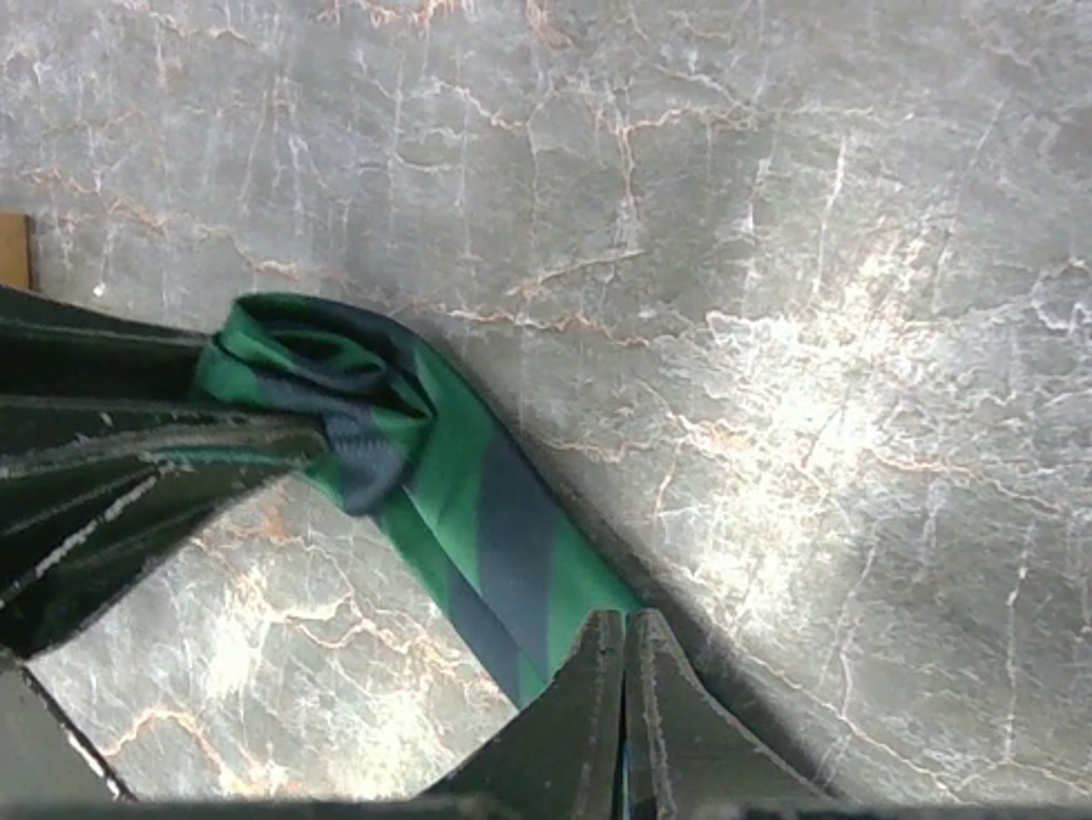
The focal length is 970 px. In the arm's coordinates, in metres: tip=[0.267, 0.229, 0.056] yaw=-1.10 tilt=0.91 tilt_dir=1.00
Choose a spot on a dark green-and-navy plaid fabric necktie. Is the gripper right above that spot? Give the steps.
Dark green-and-navy plaid fabric necktie: pixel (427, 470)
Spot straight below the gripper: (762, 575)
Offset right in the image ~ -0.079 m
Offset up in the image ~ 0.018 m
Image right, in the arm's axes = (cos(yaw), sin(yaw)) = (cos(-1.10), sin(-1.10)) = (0.454, -0.891)
Image up, in the arm's axes = (-sin(yaw), cos(yaw)) = (0.891, 0.454)
Move = offset right * image right + offset up * image up = -0.079 * (0.454, -0.891) + 0.018 * (0.891, 0.454) = (-0.020, 0.079) m
Goal = tip + move = (0.267, 0.229) + (-0.020, 0.079) = (0.247, 0.308) m
Length of the move = sqrt((-0.020)**2 + 0.079**2) = 0.081 m
Lined up (within 0.02 m)? 0.081 >= 0.02, so no
